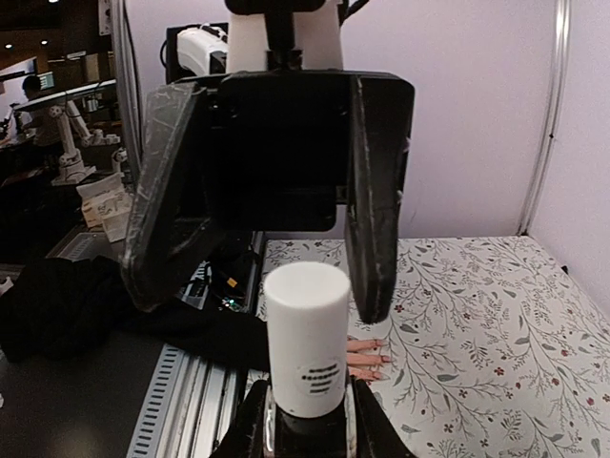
(1) Seen from the camera, which is farther off, the surface at (461,176) or the surface at (563,347)?
Solution: the surface at (461,176)
(2) How far from the surface at (436,408) is the surface at (416,136)? (in inches) Round it.
Solution: 22 inches
(3) Estimate the camera's range to the surface at (436,408). (in inches) Round it.
Solution: 14 inches
(4) Say how much deeper the surface at (255,322) sits than the surface at (217,107). (in inches) Round it.
Solution: 14 inches
(5) Where along the depth axis is the surface at (214,239), counting from the camera? (in inches) Round it.
Solution: 5 inches
